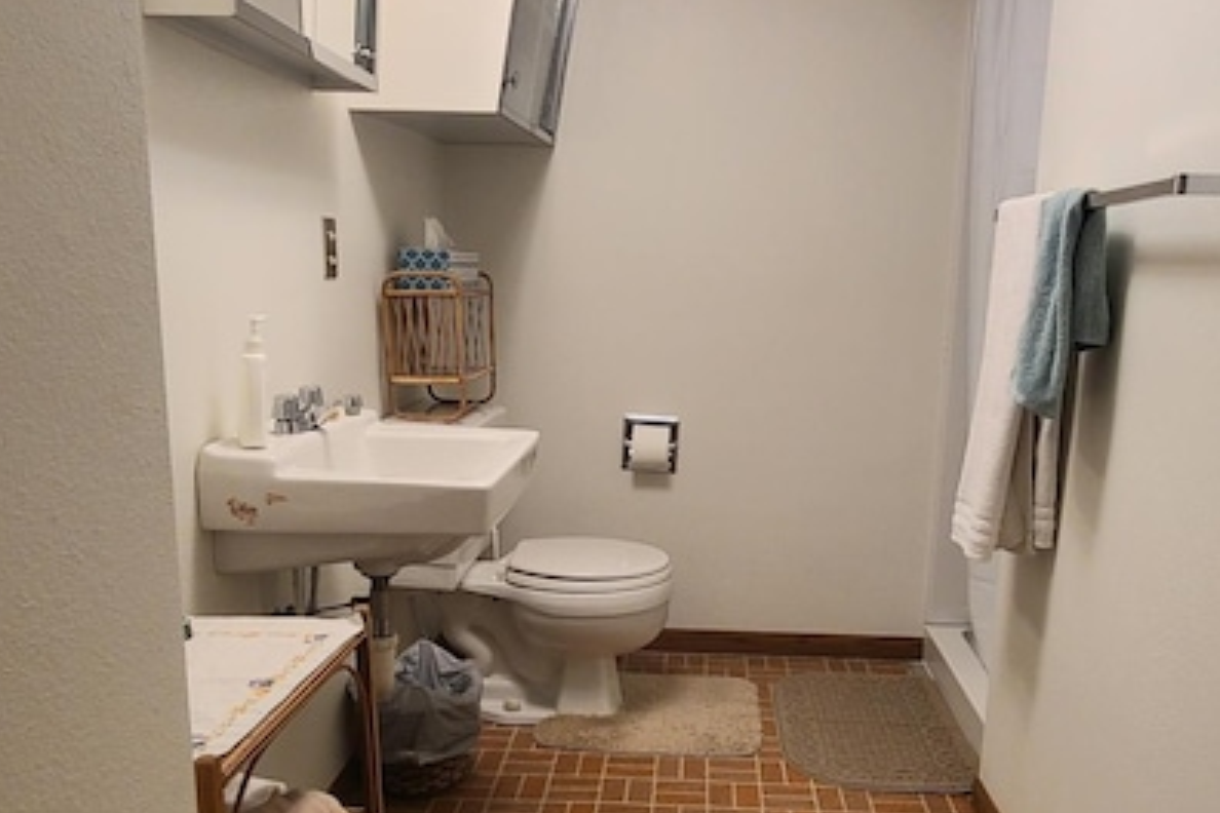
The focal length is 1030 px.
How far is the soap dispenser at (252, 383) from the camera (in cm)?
181.5
